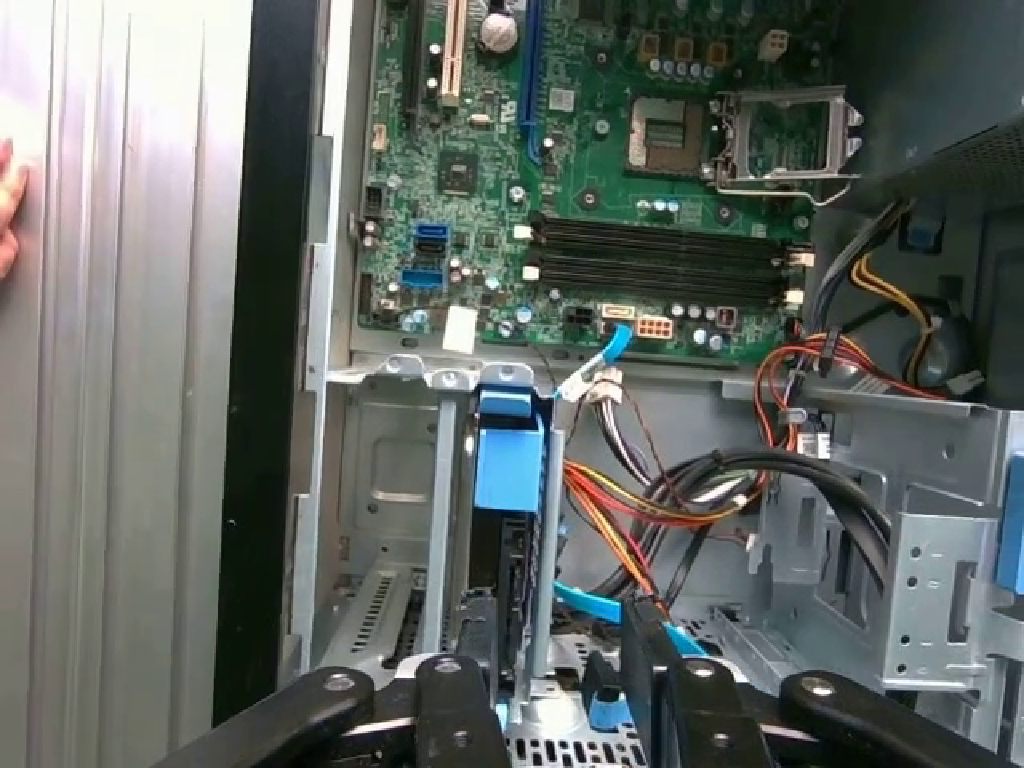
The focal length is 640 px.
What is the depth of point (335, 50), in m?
0.185
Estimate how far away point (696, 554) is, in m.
0.369
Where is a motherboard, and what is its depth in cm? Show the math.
Location: (588, 167)
Edge pixels: (368, 154), (819, 186)
Span in the image = √((819 - 368)² + (186 - 154)²) = 452 px
Real span ≈ 23.8 cm
Depth = focal length × real span / span in the image = 640 × 23.8 / 452 = 33.7 cm
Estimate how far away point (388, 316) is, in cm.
33.3
